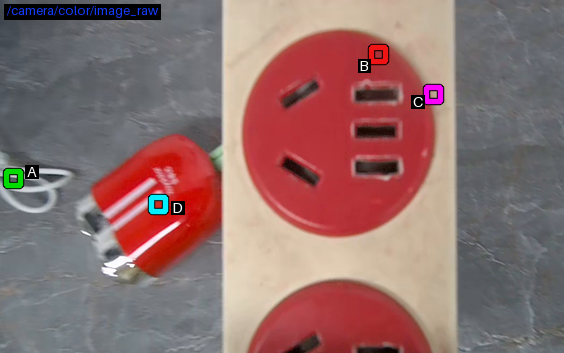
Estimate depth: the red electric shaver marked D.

0.186 m.

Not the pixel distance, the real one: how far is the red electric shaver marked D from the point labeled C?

0.151 m.

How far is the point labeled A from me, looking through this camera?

0.251 m.

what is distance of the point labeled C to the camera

0.065 m.

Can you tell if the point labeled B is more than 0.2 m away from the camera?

Nope.

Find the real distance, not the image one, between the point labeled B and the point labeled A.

0.259 m.

